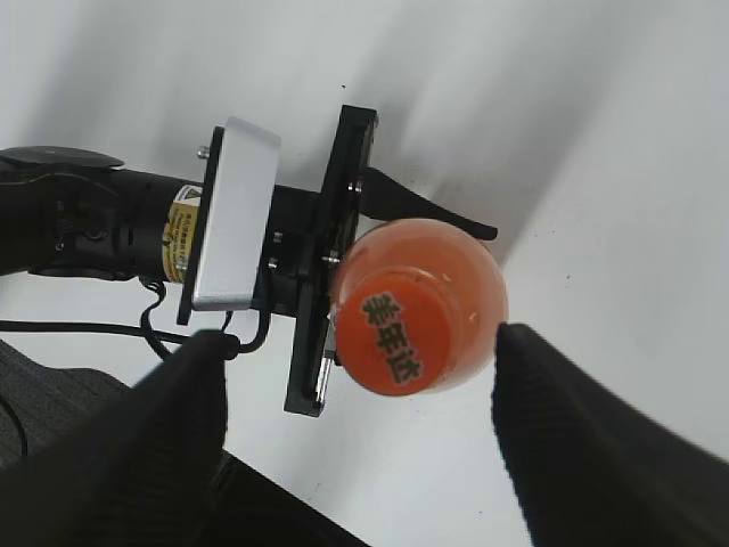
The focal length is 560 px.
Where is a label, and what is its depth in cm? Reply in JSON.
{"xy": [178, 233], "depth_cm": 27.4}
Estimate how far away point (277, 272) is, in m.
0.258
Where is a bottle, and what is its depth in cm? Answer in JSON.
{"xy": [418, 296], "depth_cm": 13.0}
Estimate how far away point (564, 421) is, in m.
0.085
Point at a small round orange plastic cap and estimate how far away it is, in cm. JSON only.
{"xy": [393, 325], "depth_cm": 13.1}
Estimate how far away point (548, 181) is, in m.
0.345
